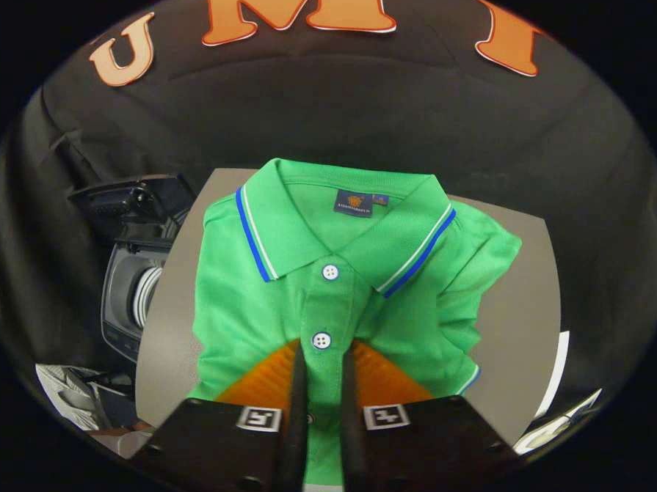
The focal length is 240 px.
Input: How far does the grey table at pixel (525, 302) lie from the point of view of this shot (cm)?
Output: The image puts the grey table at pixel (525, 302) at a depth of 18.7 cm.
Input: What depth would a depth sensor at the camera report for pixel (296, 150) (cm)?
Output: Looking through the camera, pixel (296, 150) is about 65.6 cm away.
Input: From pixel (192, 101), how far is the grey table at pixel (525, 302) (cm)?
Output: Measured in 3D, the distance from pixel (192, 101) to the grey table at pixel (525, 302) is 85.3 cm.
